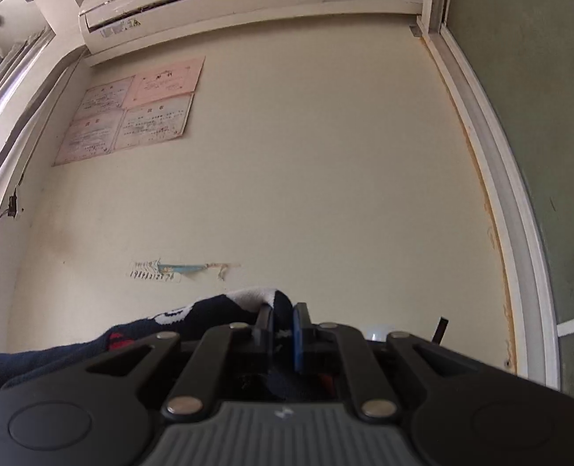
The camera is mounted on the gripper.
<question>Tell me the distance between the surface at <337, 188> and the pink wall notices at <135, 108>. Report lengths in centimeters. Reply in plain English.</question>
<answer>It comes to 68.7 cm.</answer>
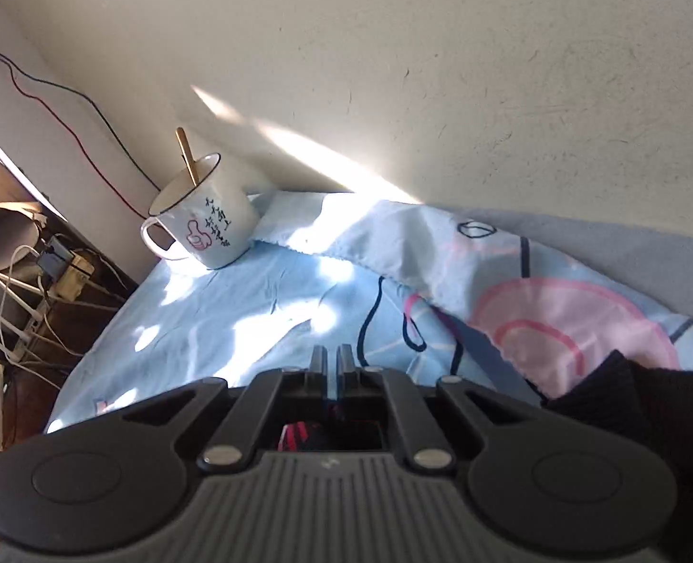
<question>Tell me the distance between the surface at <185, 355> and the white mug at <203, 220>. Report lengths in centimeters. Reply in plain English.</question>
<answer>It comes to 11.3 cm.</answer>
